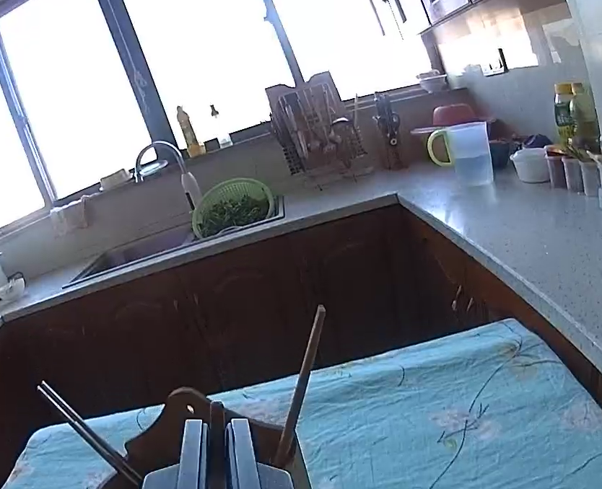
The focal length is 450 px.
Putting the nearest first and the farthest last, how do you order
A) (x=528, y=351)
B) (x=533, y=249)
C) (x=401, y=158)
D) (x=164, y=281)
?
(x=528, y=351) < (x=533, y=249) < (x=164, y=281) < (x=401, y=158)

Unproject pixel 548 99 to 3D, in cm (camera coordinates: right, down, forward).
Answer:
(73.1, -43.8, 110.1)

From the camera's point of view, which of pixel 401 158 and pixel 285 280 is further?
pixel 401 158

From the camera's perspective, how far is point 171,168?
1712 mm

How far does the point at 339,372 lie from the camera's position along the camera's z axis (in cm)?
55.0

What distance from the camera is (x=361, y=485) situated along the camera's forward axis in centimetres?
36.7

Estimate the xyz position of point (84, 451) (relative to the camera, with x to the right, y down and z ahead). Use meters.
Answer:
(-0.290, 0.280, 0.504)

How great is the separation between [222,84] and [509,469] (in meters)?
1.759

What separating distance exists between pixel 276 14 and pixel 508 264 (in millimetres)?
1530

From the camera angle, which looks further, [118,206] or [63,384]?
[118,206]

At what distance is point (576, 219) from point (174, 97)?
159.2 centimetres

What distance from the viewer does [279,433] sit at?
0.263 metres

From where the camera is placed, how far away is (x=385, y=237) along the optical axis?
1.255 m

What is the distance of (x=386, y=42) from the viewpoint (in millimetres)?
1736

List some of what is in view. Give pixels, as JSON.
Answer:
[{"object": "grey speckled countertop", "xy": [598, 285]}]

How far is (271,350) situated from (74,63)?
1524 millimetres

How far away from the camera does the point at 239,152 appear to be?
172.8cm

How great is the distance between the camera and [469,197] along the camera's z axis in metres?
1.004
